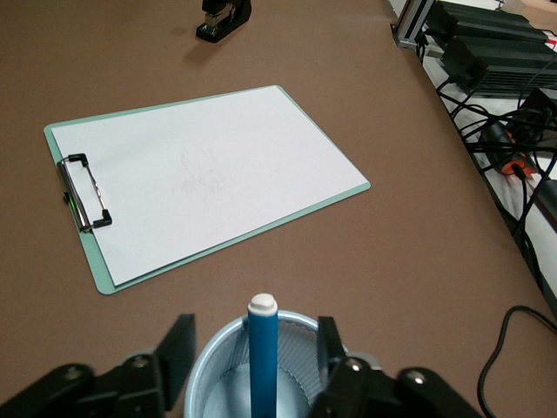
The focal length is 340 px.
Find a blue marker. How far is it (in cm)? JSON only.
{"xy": [262, 356], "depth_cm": 16.9}
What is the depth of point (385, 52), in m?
0.66
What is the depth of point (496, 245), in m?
0.39
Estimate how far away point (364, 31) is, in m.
0.70
